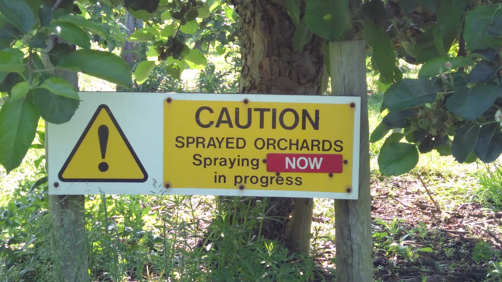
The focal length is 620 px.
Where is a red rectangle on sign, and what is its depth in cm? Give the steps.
Pixel: (305, 162)
Edges: (266, 162), (343, 162)
Size in the image = 343 - 266 = 77 px
Physical size ≈ 17.2 cm
Depth = focal length * physical size / size in the image = 620 * 17.2 / 77 = 138.5 cm
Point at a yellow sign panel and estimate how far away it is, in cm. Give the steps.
Pixel: (259, 144)
Edges: (164, 141), (353, 147)
Size in the image = sqrt((353 - 164)^2 + (147 - 141)^2) = 189 px
Physical size ≈ 42.6 cm
Depth = focal length * physical size / size in the image = 620 * 42.6 / 189 = 139.7 cm
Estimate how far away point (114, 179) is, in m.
1.413
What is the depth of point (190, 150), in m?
1.415
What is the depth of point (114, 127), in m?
1.409
